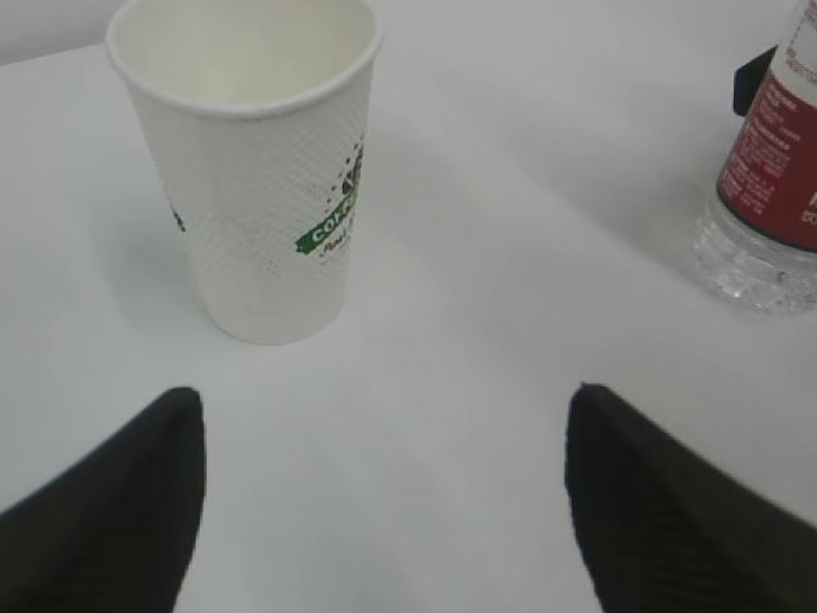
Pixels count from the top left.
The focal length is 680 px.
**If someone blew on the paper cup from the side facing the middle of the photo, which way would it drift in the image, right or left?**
Left

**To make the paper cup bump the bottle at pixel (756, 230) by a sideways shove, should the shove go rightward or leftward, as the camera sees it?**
Rightward

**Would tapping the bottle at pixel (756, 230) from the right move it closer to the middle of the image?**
Yes

